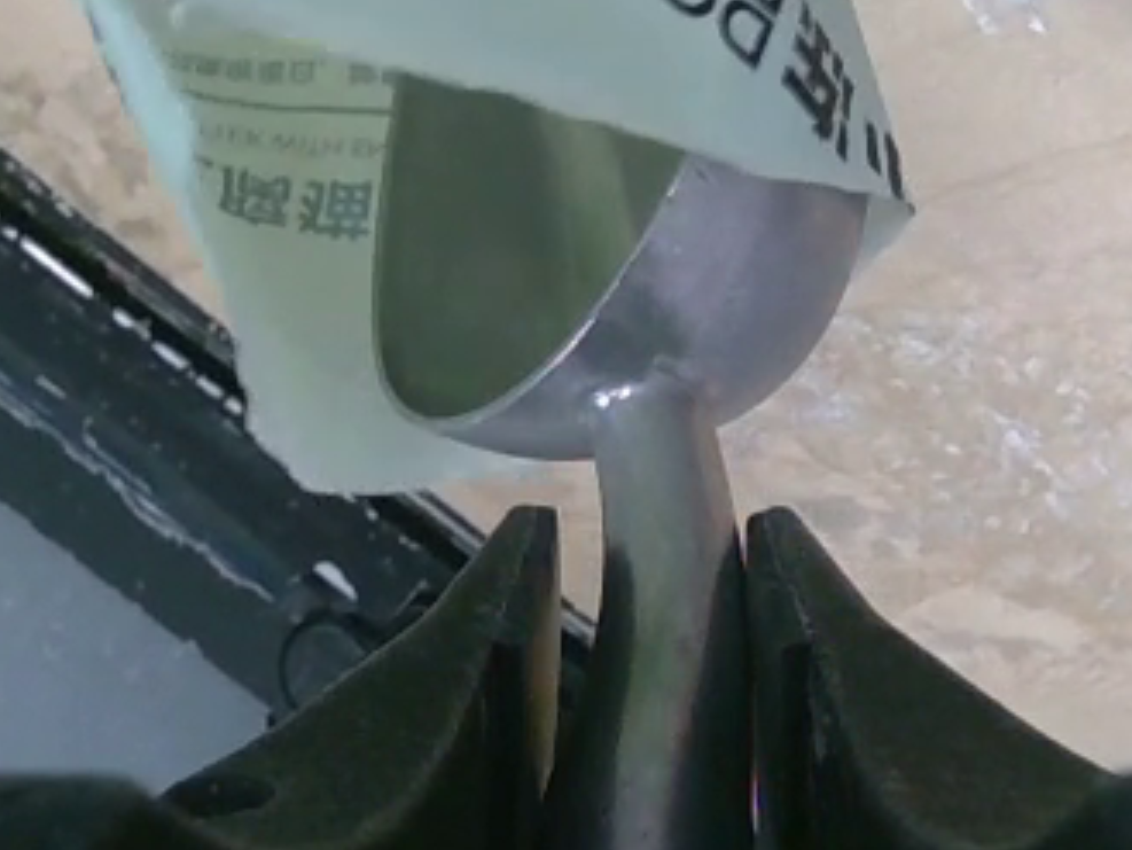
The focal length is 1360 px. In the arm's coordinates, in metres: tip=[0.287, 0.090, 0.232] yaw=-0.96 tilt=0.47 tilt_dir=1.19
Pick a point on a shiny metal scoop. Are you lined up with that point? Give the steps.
Shiny metal scoop: pixel (652, 576)
Going straight down, the gripper lands at: (901, 37)
Offset right in the image ≈ 0.004 m
Offset up in the image ≈ 0.007 m, ignoring height (the point only appears below the landing spot because of the viewpoint)
Image right, in the arm's axes = (cos(yaw), sin(yaw)) = (cos(-0.96), sin(-0.96)) = (0.574, -0.819)
Image up, in the arm's axes = (-sin(yaw), cos(yaw)) = (0.819, 0.574)
Move = offset right × image right + offset up × image up = 0.004 × (0.574, -0.819) + 0.007 × (0.819, 0.574) = (0.008, 0.001) m
Target = tip + move = (0.287, 0.090) + (0.008, 0.001) = (0.295, 0.091) m
Length of the move = √(0.008² + 0.001²) = 0.008 m
Lined up (within 0.02 m)? 0.008 < 0.02, so yes
